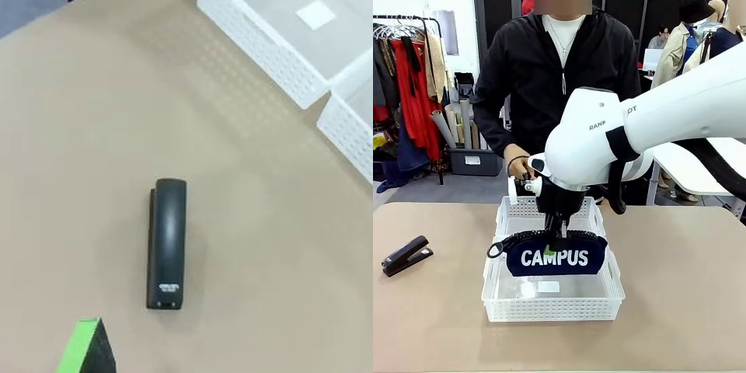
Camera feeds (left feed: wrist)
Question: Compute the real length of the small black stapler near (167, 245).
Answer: 11.6 cm

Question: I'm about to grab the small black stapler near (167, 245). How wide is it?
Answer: 3.3 cm

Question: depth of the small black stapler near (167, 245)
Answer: 42.1 cm

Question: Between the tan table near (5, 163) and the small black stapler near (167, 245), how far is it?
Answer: 19.3 cm

